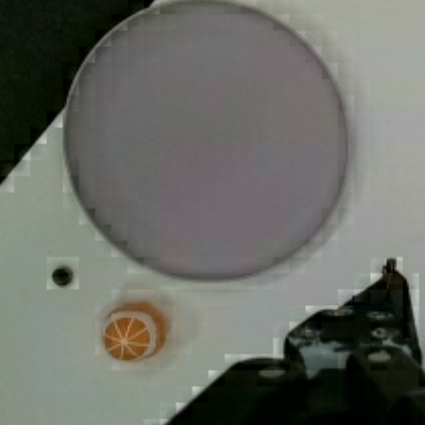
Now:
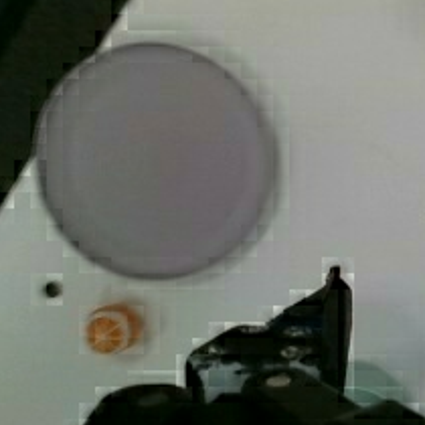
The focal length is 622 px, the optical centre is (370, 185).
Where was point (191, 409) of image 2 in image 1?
on the gripper
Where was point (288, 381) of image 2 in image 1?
on the gripper
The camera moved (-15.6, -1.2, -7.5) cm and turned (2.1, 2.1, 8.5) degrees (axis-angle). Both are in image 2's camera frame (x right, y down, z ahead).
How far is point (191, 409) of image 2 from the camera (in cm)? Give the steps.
In image 1: it moves with the camera, so can't triangulate
Depth by eye ≈ 9.5 cm
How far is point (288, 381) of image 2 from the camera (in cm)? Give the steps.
In image 1: it moves with the camera, so can't triangulate
Depth by eye ≈ 10.0 cm
